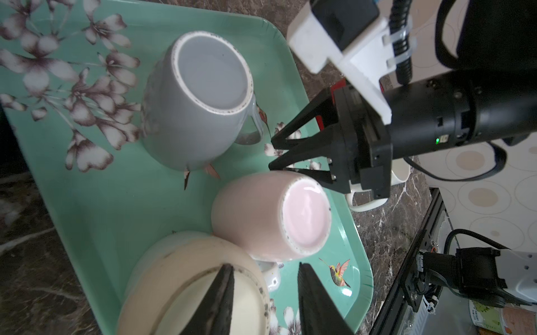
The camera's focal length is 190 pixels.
wrist camera vertical offset from the tool axis to the pale pink mug
Report lengths in cm.
=> Just 0.2 centimeters up.
Along the gripper's forward direction, how far do the fingertips have left to the pale pink mug in cm?
=> Close to 4.0 centimeters.
For alignment with the pale pink mug, what lateral step should the arm take in cm?
=> 0.4 centimeters to the right, roughly.
